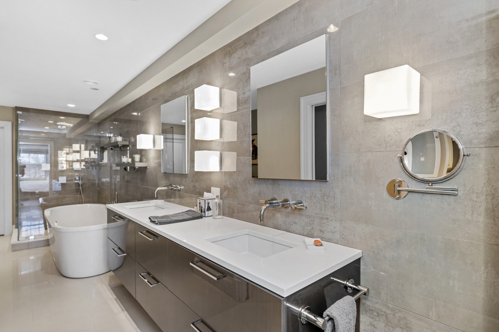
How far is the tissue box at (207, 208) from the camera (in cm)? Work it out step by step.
Edges: (205, 198), (205, 217)
Physical size: about 15.7 cm
Size in pixels = 217 - 198 = 19 px
Focal length: about 260 px
Distance = focal length * physical size / size in pixels = 260 * 15.7 / 19 = 214.8 cm
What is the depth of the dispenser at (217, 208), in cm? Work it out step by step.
Edges: (217, 195), (217, 218)
Physical size: about 18.0 cm
Size in pixels = 218 - 195 = 23 px
Distance = focal length * physical size / size in pixels = 260 * 18.0 / 23 = 203.5 cm
